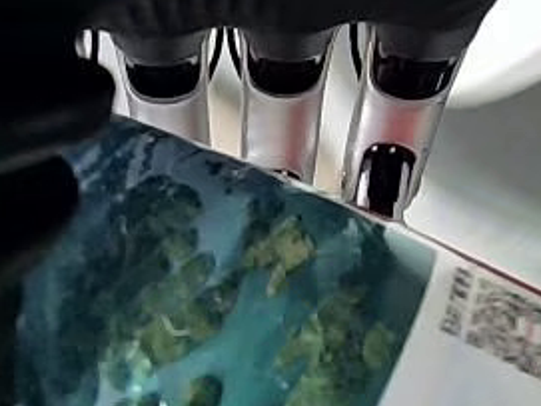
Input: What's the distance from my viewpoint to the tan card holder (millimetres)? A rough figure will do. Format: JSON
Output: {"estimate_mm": null}
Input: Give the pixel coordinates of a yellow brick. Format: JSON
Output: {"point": null}
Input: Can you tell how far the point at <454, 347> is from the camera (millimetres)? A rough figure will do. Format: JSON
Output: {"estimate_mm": 78}
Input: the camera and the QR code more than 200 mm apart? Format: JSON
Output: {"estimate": false}
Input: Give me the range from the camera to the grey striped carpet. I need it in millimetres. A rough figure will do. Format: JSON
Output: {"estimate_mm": null}
